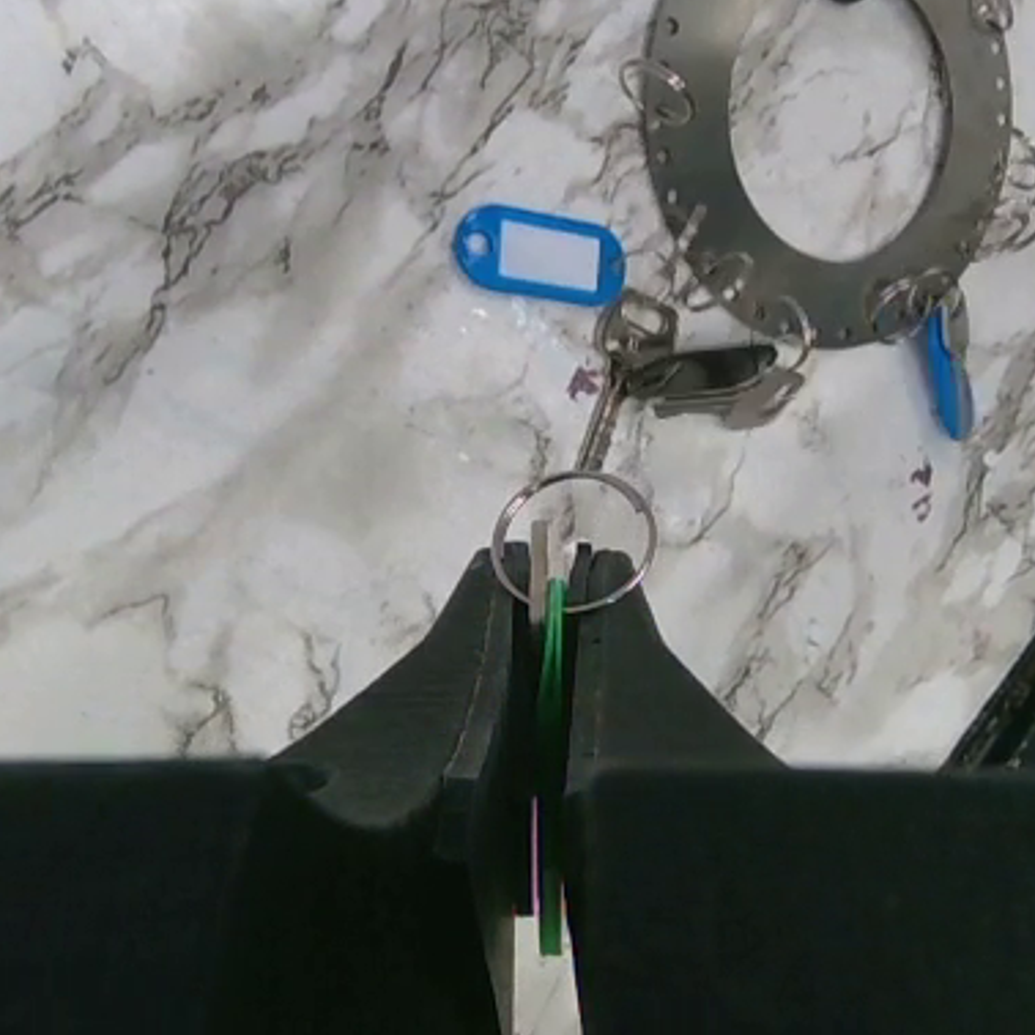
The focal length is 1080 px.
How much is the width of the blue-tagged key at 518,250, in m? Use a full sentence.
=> For the blue-tagged key at 518,250, the width is 0.02 meters.
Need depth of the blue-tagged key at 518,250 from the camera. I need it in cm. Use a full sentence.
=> The distance between the lens and the blue-tagged key at 518,250 is 28 centimeters.
